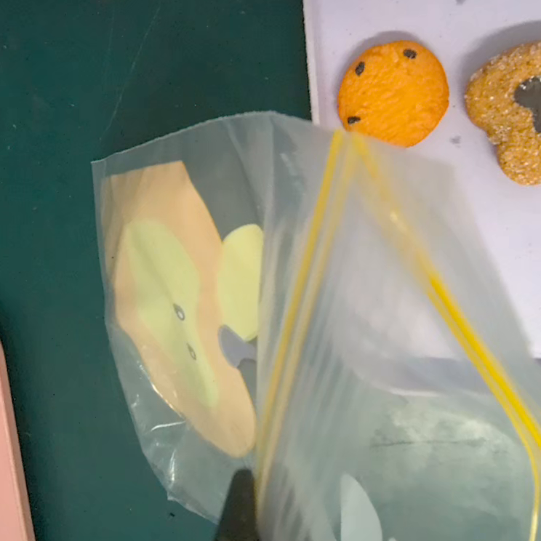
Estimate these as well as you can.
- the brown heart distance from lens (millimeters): 182
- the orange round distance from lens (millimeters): 192
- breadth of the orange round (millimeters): 42
